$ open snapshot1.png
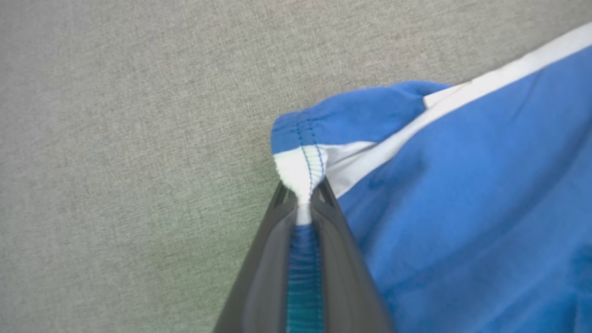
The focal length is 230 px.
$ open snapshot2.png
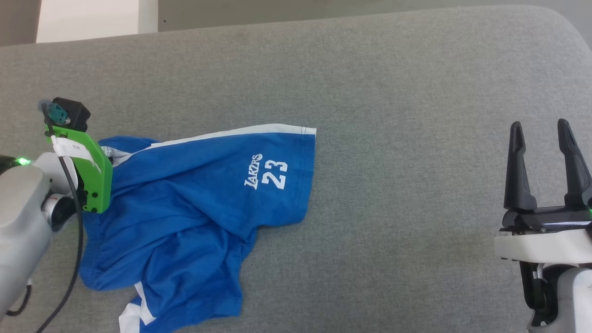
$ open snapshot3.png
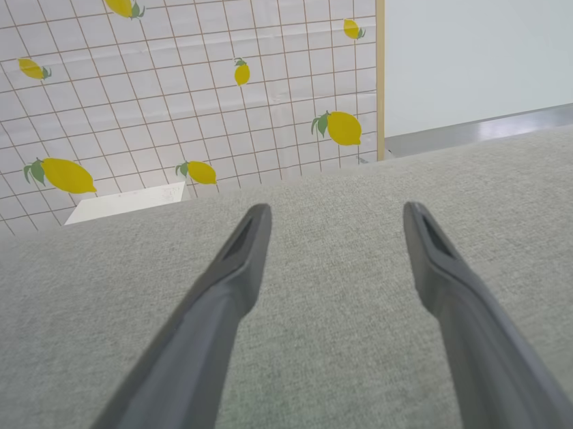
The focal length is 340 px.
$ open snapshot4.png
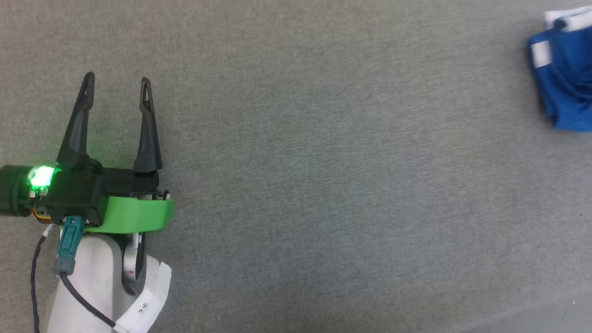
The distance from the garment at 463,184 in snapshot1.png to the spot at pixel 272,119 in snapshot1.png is 93 millimetres.
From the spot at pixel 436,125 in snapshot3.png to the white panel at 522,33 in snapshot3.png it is 371 millimetres.
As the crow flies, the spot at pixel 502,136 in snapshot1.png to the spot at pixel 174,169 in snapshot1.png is 160 millimetres.
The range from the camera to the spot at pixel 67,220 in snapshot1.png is 127 millimetres.
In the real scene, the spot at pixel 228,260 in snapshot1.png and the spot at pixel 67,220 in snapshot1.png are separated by 100 millimetres, point to point.
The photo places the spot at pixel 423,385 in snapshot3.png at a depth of 115 millimetres.
